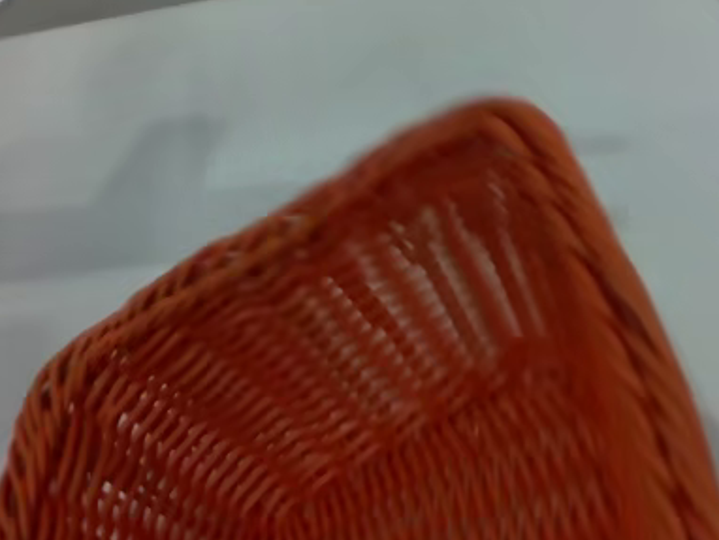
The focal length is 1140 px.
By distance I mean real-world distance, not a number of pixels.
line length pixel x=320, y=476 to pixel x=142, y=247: 18.6 centimetres
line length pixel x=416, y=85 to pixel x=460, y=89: 2.6 centimetres
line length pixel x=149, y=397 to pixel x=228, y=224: 17.7 centimetres
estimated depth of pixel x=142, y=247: 56.2 centimetres
